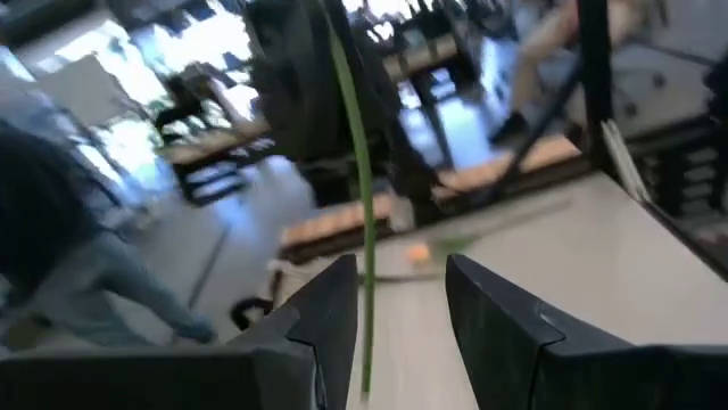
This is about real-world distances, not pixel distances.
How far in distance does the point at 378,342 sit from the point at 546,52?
7.623 ft

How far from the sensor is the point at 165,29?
368.4cm

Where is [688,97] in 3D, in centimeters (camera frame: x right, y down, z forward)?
(194.1, -67.6, 220.0)

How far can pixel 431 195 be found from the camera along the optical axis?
0.776 m

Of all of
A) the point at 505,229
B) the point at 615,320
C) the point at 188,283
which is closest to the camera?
the point at 615,320

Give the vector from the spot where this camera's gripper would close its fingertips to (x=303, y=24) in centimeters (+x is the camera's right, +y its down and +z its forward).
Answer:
(-4.8, -12.6, 10.4)

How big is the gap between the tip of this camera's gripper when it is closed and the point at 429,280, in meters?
0.592

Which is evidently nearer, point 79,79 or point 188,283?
point 188,283

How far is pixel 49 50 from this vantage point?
353.9 centimetres

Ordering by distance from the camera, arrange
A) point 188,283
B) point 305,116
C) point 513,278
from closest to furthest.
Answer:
1. point 305,116
2. point 513,278
3. point 188,283

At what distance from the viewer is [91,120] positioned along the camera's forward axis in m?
3.767

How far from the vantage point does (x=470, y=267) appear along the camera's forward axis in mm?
96

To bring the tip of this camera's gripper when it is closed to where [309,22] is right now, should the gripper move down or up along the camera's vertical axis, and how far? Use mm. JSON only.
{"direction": "up", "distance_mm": 127}

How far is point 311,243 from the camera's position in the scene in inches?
35.05

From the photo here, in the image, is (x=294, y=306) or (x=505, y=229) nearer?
(x=294, y=306)

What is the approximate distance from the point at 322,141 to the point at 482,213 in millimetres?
609

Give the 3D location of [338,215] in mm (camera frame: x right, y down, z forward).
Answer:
(-75, 17, 953)

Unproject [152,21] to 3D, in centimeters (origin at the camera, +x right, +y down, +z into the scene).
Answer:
(-215.0, -188.6, 365.1)

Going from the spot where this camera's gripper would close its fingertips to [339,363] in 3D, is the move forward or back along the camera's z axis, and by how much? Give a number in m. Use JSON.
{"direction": "back", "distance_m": 0.032}

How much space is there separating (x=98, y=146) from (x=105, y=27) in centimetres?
118.0

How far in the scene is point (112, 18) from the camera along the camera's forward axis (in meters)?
3.595

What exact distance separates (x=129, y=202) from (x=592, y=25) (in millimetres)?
4652

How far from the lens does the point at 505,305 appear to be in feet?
0.237

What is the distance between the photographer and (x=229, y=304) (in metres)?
2.310

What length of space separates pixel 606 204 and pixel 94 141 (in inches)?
182.21

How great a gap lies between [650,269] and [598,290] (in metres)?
0.078

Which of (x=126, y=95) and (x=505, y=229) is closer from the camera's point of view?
(x=505, y=229)
